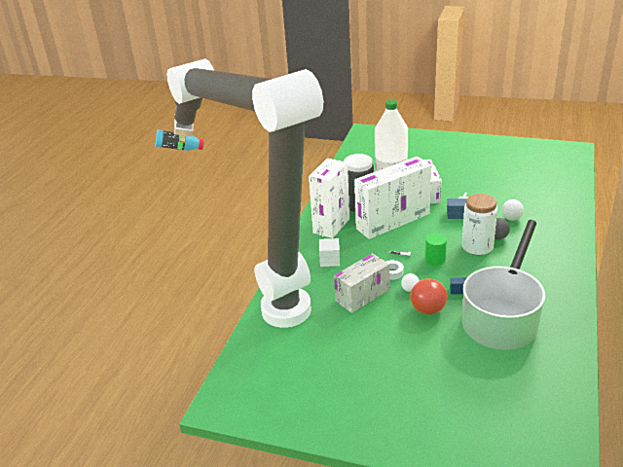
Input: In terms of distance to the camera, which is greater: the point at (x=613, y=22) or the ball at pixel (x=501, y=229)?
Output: Of the point at (x=613, y=22) and the ball at pixel (x=501, y=229), the one with the larger depth is the point at (x=613, y=22).
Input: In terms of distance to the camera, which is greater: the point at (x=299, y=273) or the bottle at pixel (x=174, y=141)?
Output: Of the point at (x=299, y=273) and the bottle at pixel (x=174, y=141), the one with the larger depth is the bottle at pixel (x=174, y=141).
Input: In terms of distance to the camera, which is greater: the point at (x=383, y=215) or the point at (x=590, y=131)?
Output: Of the point at (x=383, y=215) and the point at (x=590, y=131), the one with the larger depth is the point at (x=590, y=131).
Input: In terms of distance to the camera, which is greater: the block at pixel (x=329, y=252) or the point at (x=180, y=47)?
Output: Of the block at pixel (x=329, y=252) and the point at (x=180, y=47), the one with the larger depth is the point at (x=180, y=47).
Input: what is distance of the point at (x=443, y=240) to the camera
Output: The z-distance from the camera to the point at (x=443, y=240) is 5.7 feet.
